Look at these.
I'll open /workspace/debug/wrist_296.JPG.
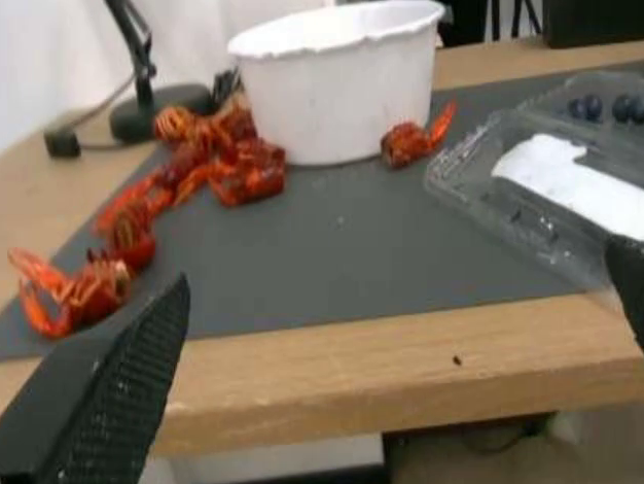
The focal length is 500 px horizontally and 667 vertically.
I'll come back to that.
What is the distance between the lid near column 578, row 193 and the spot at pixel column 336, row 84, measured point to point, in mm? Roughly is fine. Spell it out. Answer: two hundred sixteen millimetres
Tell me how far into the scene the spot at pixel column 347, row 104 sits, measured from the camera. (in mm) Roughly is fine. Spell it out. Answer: four hundred fifty-two millimetres
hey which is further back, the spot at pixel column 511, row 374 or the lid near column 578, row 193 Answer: the lid near column 578, row 193
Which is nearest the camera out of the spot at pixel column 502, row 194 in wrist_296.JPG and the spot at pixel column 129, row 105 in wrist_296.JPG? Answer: the spot at pixel column 502, row 194 in wrist_296.JPG
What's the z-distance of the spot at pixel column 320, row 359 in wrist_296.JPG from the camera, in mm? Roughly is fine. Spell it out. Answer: two hundred seventy-six millimetres
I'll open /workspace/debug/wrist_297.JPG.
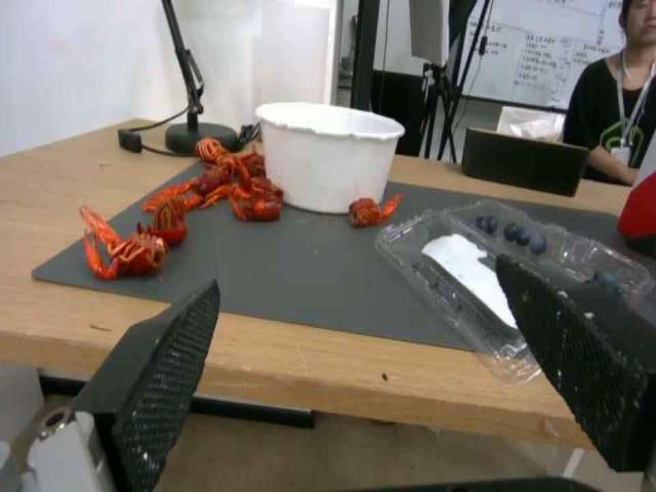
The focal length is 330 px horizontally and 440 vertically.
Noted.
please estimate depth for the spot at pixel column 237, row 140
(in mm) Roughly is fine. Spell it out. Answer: seven hundred six millimetres
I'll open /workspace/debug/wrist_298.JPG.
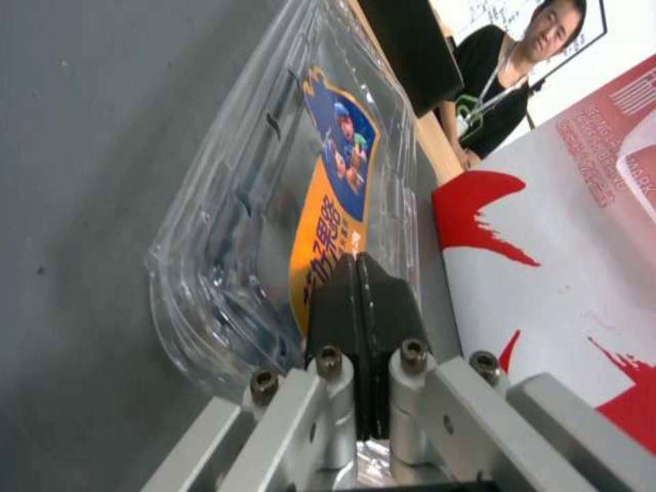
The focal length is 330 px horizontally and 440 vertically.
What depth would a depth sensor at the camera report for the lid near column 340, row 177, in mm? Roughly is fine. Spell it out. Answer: one hundred seventy-one millimetres
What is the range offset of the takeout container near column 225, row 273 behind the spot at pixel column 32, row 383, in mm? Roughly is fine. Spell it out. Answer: fifty-two millimetres
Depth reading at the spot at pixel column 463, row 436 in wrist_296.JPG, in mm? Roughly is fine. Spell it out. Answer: one thousand two hundred eighty-two millimetres
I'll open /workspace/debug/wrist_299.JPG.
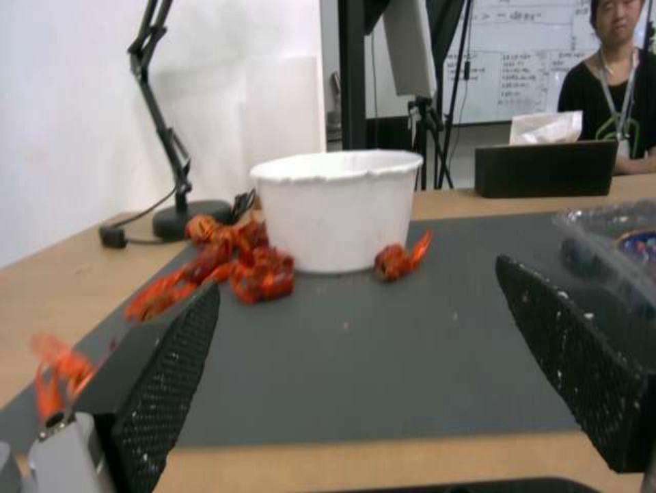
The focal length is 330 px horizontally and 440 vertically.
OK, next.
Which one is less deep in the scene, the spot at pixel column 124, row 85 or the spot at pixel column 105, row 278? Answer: the spot at pixel column 105, row 278
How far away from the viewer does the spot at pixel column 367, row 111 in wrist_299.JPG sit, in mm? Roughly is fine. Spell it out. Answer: two thousand five hundred fifty-three millimetres
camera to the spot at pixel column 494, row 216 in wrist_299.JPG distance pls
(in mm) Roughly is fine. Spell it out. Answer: five hundred sixty-one millimetres
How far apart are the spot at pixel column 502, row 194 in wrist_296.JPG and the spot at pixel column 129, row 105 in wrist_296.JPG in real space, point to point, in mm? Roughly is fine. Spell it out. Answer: five hundred sixty-five millimetres
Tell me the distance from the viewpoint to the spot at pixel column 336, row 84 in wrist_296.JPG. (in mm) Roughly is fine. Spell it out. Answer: four hundred forty-four millimetres
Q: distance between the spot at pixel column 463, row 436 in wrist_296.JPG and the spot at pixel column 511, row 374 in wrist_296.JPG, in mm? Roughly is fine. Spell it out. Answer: one thousand one hundred twenty-three millimetres
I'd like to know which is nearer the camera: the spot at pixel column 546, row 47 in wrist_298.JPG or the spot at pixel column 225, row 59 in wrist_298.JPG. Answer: the spot at pixel column 225, row 59 in wrist_298.JPG
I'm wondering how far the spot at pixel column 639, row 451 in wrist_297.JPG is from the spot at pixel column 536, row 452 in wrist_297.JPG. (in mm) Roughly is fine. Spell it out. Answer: one thousand four hundred forty-one millimetres
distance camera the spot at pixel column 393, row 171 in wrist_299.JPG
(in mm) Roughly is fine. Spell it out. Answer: three hundred fifty-eight millimetres
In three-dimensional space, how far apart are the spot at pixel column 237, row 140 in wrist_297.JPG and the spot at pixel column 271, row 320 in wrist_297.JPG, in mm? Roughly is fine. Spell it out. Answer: four hundred ninety-eight millimetres
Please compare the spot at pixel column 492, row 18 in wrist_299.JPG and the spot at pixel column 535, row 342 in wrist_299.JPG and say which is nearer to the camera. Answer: the spot at pixel column 535, row 342 in wrist_299.JPG
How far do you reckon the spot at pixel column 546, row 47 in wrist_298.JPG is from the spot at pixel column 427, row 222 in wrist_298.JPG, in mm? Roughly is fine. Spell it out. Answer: one thousand six hundred fifty-four millimetres
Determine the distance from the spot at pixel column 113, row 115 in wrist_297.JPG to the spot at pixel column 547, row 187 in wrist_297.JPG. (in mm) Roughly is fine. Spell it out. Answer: one thousand twenty-eight millimetres
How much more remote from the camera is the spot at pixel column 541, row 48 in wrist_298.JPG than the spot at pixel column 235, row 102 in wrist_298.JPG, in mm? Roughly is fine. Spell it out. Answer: one thousand four hundred four millimetres
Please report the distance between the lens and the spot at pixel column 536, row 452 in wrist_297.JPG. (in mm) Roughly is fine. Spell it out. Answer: one thousand two hundred eleven millimetres
